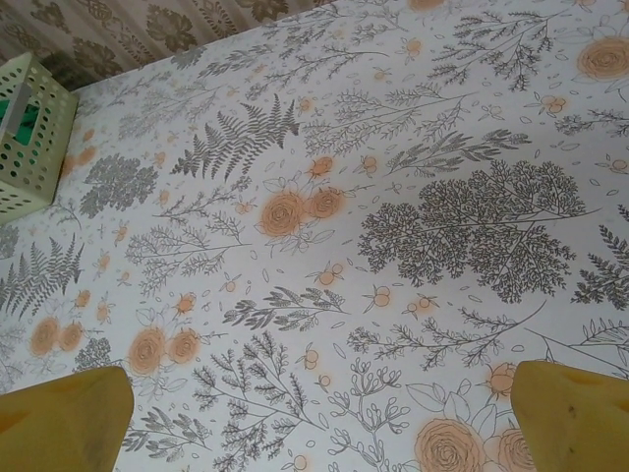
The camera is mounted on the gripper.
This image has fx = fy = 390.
depth at the white tabletop at 393,148 ... 33 cm
camera depth of the pale yellow-green basket at 34,139 ... 50 cm
farthest of pixel 386,55 and pixel 467,259 ... Pixel 386,55
spatial distance the pale yellow-green basket at 34,139 to the white tabletop at 393,148 ... 47 cm
pixel 103,383 → pixel 594,119 length ... 33 cm
